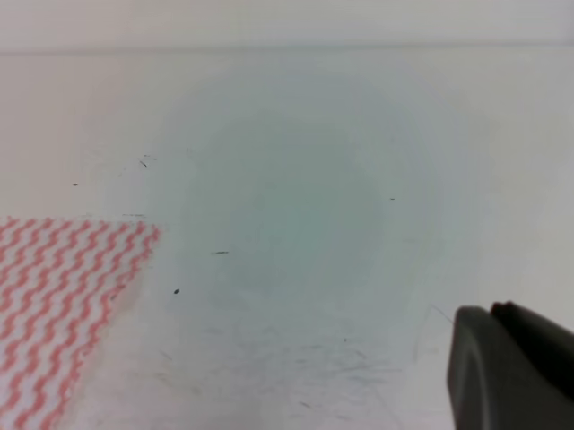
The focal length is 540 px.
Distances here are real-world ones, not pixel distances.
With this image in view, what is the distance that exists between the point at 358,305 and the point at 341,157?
6.36 inches

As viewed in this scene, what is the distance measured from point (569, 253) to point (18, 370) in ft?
1.043

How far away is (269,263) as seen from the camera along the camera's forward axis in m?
0.335

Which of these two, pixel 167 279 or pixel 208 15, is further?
pixel 208 15

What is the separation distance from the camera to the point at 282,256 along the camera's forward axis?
34.0 centimetres

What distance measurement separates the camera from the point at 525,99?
49.8 centimetres

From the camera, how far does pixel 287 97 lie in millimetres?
521

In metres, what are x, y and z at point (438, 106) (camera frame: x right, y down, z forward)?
(0.145, -0.113, 0.494)

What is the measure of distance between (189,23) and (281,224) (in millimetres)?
319

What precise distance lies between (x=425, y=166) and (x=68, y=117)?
32.0 cm

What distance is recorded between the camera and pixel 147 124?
487 mm

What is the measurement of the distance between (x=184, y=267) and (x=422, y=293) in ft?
0.468

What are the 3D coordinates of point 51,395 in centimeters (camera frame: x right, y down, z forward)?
(-10.9, 8.0, 26.7)

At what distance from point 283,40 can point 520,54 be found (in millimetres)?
251

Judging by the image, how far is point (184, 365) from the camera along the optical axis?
0.911 ft

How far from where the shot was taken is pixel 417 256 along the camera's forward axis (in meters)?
0.335

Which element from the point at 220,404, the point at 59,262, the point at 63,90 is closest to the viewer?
the point at 220,404

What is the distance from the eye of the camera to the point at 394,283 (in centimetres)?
31.8

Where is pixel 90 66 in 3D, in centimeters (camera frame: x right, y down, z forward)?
(-20.2, -17.8, 59.6)

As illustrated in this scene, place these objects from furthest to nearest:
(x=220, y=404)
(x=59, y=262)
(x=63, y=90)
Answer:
(x=63, y=90) → (x=59, y=262) → (x=220, y=404)

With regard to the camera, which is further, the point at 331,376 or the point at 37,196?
the point at 37,196

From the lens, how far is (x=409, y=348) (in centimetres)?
28.1

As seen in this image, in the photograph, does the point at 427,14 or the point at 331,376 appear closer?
the point at 331,376
